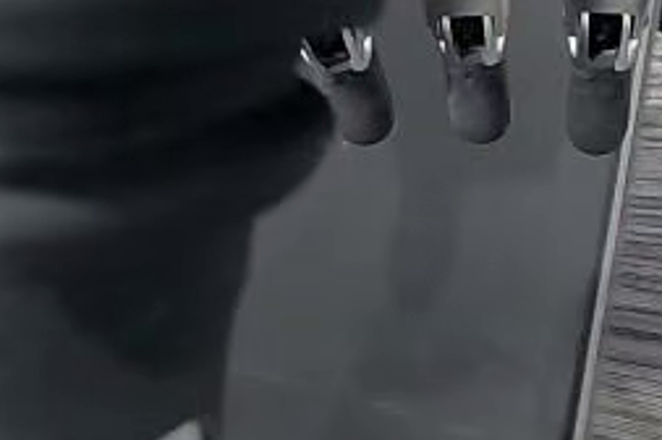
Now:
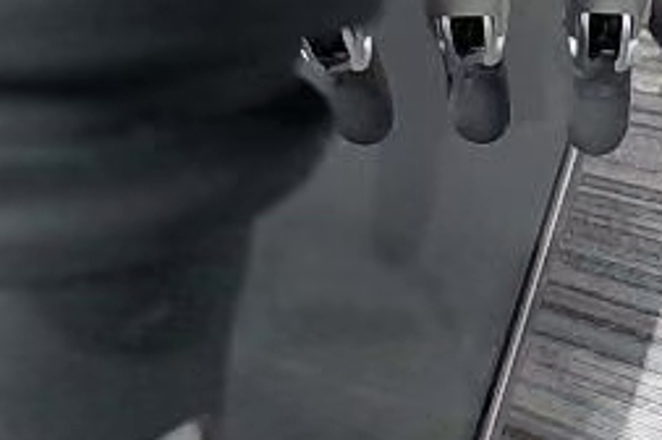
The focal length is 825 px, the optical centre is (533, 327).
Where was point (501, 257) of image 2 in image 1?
[563, 282]
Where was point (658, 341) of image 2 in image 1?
out of view
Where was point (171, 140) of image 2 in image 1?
on the gripper
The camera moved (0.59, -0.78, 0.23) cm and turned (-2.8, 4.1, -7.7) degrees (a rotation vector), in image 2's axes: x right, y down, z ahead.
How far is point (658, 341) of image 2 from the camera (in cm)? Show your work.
Match in image 1: out of view, so can't triangulate
Estimated depth ≈ 61.8 cm
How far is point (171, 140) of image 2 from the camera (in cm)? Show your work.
Match in image 1: it moves with the camera, so can't triangulate
Estimated depth ≈ 5.8 cm
